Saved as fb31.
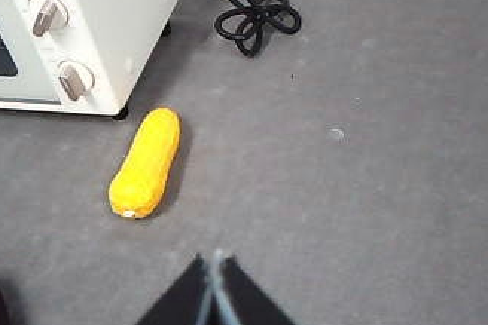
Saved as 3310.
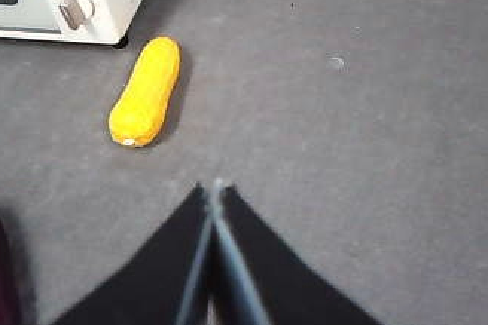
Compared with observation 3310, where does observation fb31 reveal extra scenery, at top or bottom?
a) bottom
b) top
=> b
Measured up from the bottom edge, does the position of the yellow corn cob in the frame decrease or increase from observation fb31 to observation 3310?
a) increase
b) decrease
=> a
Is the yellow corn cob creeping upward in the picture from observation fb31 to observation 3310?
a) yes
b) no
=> a
